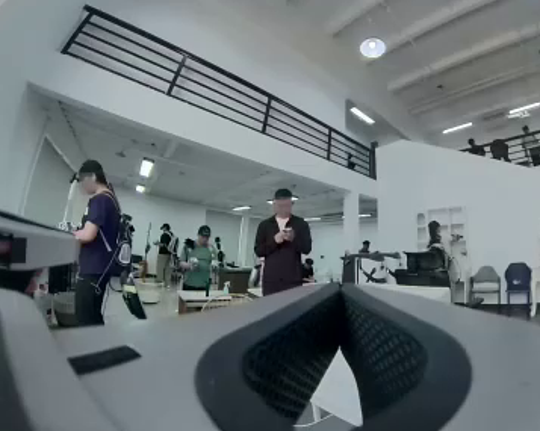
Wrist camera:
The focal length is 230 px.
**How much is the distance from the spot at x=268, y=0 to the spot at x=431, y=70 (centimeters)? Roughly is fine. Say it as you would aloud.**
Four hundred ninety-six centimetres

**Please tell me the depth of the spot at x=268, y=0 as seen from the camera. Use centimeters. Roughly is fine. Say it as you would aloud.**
Three hundred sixty-eight centimetres

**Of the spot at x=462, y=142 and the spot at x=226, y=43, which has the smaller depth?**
The spot at x=226, y=43

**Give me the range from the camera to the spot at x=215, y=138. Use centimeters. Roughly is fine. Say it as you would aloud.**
Three hundred eighteen centimetres

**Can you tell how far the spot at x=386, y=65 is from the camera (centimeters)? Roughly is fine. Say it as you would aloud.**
Five hundred nine centimetres

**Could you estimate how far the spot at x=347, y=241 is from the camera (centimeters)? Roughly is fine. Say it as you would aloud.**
Four hundred sixty centimetres

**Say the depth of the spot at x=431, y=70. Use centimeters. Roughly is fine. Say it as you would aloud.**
Four hundred fifty-two centimetres

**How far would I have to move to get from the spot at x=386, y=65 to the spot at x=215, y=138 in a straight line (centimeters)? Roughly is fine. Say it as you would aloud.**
Five hundred fifty-seven centimetres

